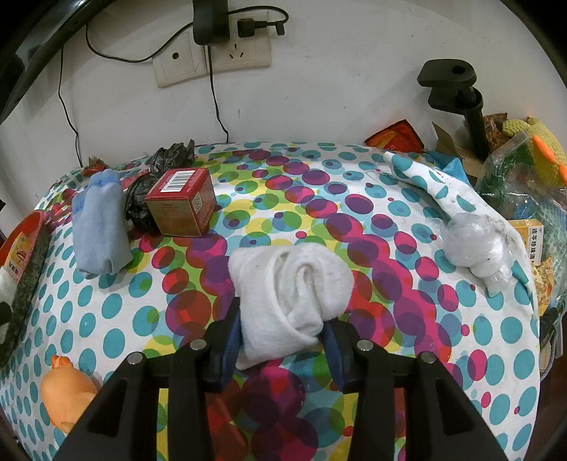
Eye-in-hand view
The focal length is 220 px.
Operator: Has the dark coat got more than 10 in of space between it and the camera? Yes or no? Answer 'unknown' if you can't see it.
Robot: unknown
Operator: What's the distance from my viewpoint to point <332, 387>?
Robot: 3.7 in
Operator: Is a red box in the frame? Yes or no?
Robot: Yes
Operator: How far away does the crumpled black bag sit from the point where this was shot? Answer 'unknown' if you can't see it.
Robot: 7.3 in
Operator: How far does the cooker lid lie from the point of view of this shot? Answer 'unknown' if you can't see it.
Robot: unknown
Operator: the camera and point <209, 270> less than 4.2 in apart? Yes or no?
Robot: No
